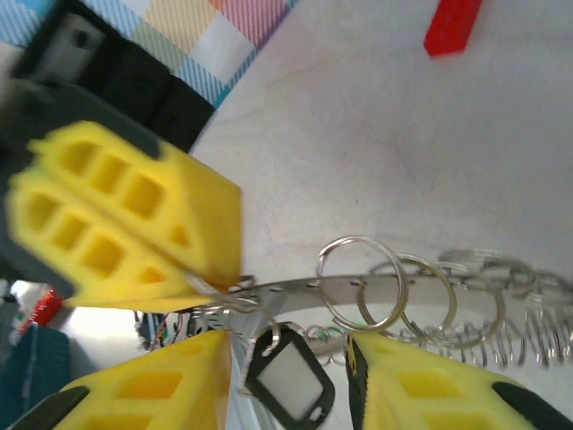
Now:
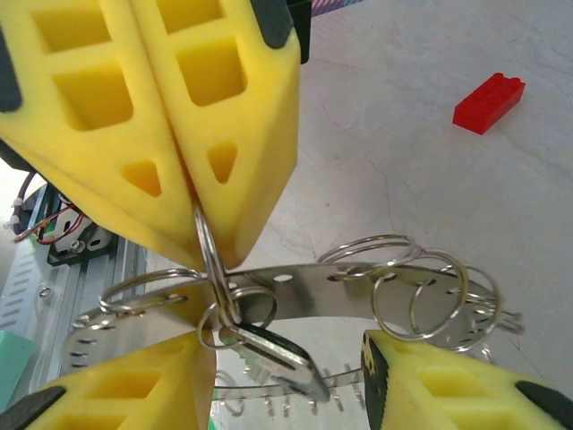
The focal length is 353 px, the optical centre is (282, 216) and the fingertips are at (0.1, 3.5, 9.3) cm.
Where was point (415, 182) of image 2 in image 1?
[423, 134]
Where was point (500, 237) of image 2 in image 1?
[530, 142]
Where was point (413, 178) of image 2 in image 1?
[419, 132]
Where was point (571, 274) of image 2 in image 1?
out of view
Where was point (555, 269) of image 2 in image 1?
out of view
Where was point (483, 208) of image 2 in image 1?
[499, 122]
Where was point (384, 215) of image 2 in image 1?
[409, 184]
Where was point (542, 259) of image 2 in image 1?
out of view
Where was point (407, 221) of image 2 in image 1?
[433, 177]
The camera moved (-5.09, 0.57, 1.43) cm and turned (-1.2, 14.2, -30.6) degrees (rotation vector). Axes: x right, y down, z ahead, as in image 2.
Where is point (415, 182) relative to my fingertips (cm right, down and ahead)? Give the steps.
In image 1: (423, 134)
Lens distortion: small
With the camera's turn undone = (423, 134) rotated by (1.2, -14.2, 30.6) degrees = (355, 188)
Disparity in x = 355 - 415 = -60 px
Pixels from centre = 355 - 282 = 73 px
Depth = (focal length · move right - pixels from centre · move ahead) / disparity = (353 · (-5.09) - 73 · 1.43) / (-60) = (-1796.77 - 104.39) / (-60) = -1901.16 / (-60) = 31.7 cm
Right of the camera ≈ 12.1 cm
Down from the camera ≈ -3.1 cm
Offset = (right, down, depth) - fingertips = (12.1, -3.1, 31.7) - (0.1, 3.5, 9.3) = (12.0, -6.6, 22.4) cm
Between the fingers? no
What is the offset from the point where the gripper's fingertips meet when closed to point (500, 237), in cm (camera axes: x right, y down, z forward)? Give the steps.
In image 1: (530, 142)
Lens distortion: small
With the camera's turn undone = (530, 142) rotated by (1.2, -14.2, 30.6) degrees = (424, 243)
Disparity in x = 424 - 500 = -76 px
Pixels from centre = 424 - 282 = 142 px
Depth = (focal length · move right - pixels from centre · move ahead) / disparity = (353 · (-5.09) - 142 · 1.43) / (-76) = (-1796.77 - 203.06) / (-76) = -1999.83 / (-76) = 26.3 cm
Right of the camera ≈ 16.5 cm
Down from the camera ≈ 1.6 cm
Offset = (right, down, depth) - fingertips = (16.5, 1.6, 26.3) - (0.1, 3.5, 9.3) = (16.4, -1.9, 17.0) cm
Between the fingers? no
